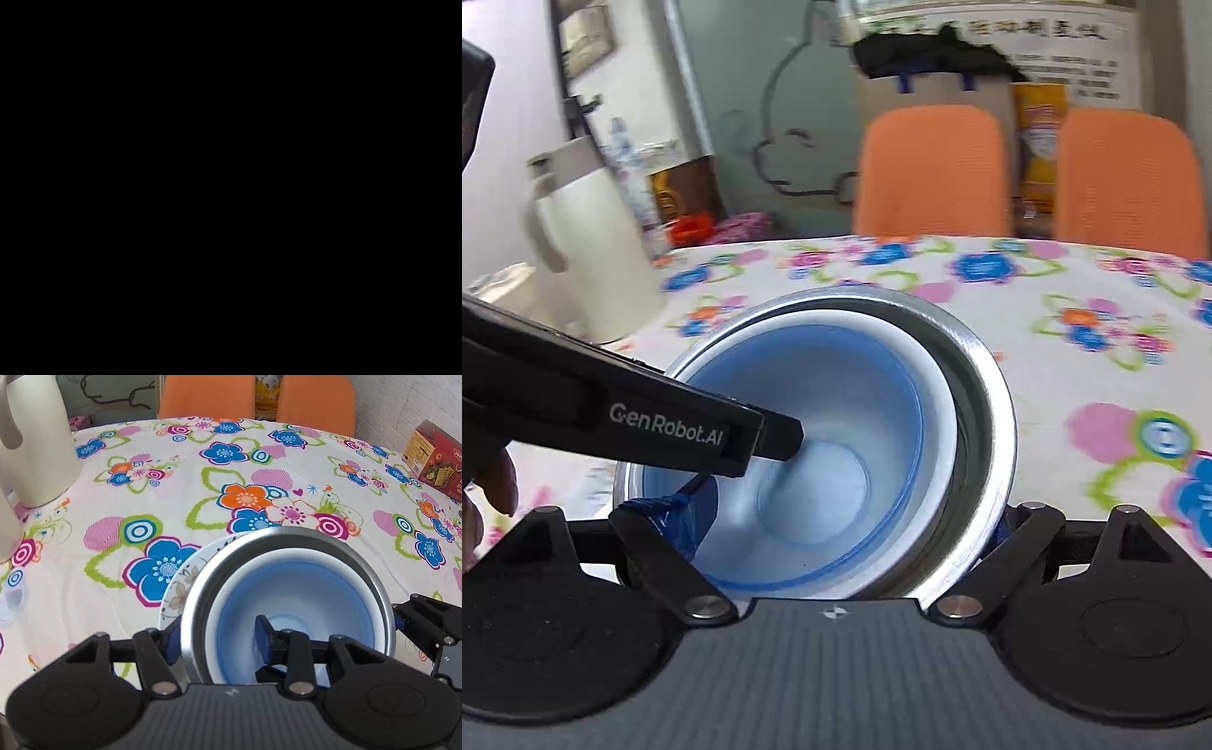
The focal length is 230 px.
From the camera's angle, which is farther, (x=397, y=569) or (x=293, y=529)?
(x=397, y=569)

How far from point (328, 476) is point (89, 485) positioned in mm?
399

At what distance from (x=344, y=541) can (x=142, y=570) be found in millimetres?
250

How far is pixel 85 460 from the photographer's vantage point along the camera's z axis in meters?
0.344

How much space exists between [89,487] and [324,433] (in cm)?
54.5

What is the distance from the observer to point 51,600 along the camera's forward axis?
196 millimetres

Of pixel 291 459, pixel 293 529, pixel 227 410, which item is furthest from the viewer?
pixel 227 410

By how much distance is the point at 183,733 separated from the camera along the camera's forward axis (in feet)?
0.141

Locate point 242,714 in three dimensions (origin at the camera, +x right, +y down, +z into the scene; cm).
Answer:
(0.3, 3.9, 5.0)

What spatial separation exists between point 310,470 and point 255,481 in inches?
4.63

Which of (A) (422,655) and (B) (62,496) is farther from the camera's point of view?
(B) (62,496)

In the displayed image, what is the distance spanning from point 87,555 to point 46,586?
0.064 m

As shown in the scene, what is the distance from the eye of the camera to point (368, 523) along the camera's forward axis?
12.20 inches

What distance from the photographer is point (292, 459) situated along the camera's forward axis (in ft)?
1.257

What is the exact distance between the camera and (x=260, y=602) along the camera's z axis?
0.150 metres

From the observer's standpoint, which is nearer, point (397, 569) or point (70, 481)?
point (397, 569)

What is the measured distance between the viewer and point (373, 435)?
2.824 feet

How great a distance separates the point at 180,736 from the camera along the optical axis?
0.139ft

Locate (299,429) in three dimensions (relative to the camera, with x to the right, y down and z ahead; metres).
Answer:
(0.165, -0.325, 0.483)

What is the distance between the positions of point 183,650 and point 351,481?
1.335 ft

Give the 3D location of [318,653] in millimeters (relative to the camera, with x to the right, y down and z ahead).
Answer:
(39, 40, 93)

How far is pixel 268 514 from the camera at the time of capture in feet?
0.962

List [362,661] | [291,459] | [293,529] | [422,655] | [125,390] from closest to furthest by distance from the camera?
[362,661] < [293,529] < [422,655] < [291,459] < [125,390]
